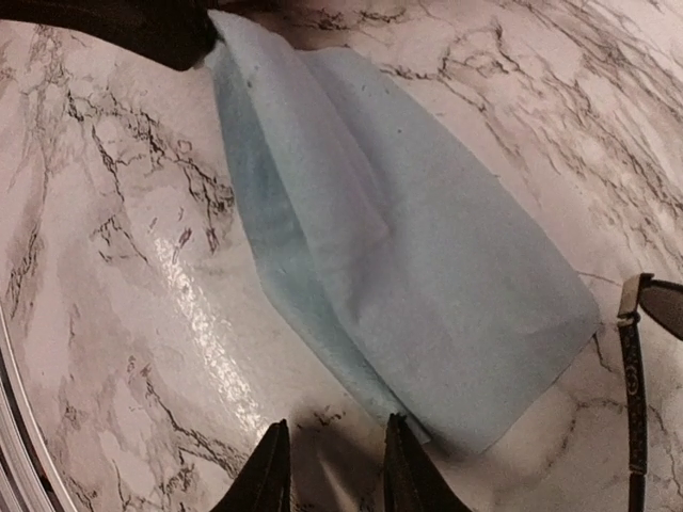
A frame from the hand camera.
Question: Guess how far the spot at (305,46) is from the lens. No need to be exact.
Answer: 0.13 meters

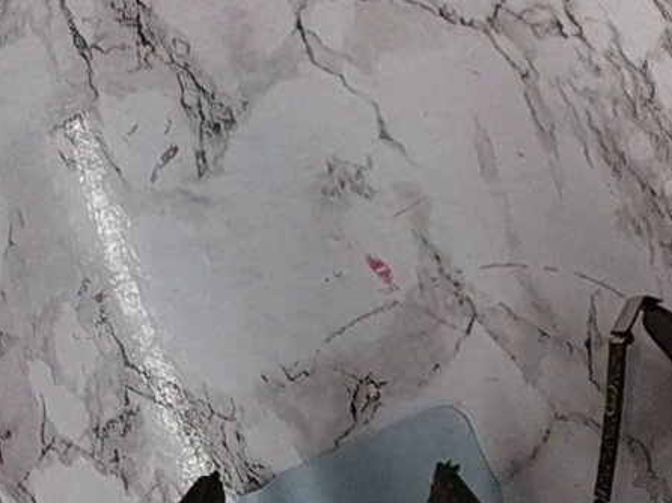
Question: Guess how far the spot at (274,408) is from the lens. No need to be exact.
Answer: 0.14 meters

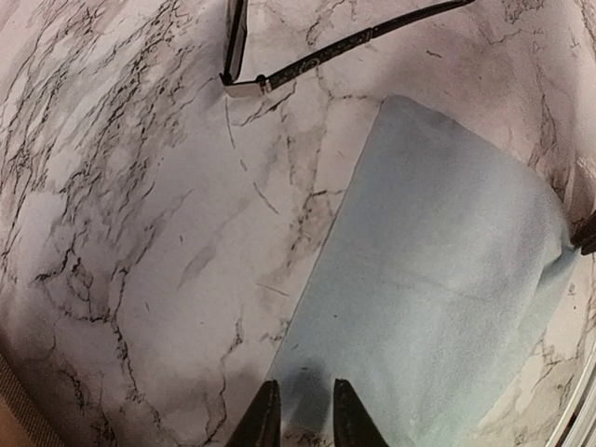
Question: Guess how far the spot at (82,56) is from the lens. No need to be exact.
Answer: 0.12 meters

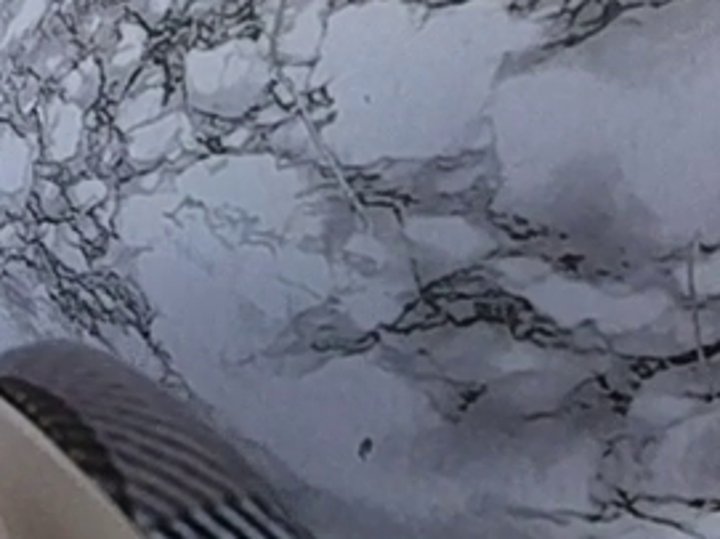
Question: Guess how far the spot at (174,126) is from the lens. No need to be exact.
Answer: 0.27 meters

